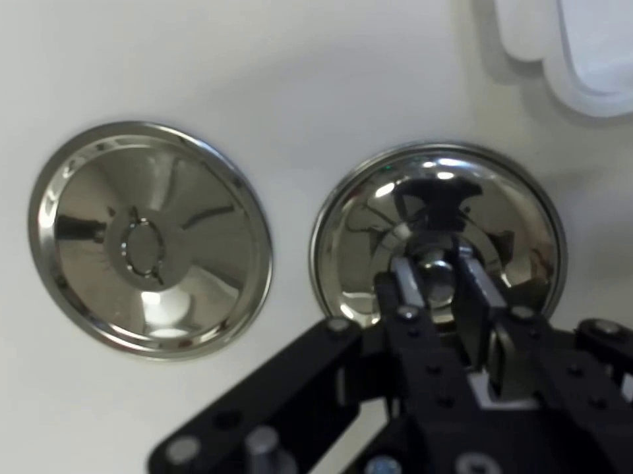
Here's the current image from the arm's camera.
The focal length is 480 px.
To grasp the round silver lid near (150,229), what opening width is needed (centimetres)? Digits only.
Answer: 10
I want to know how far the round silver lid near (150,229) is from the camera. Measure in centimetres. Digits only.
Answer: 20
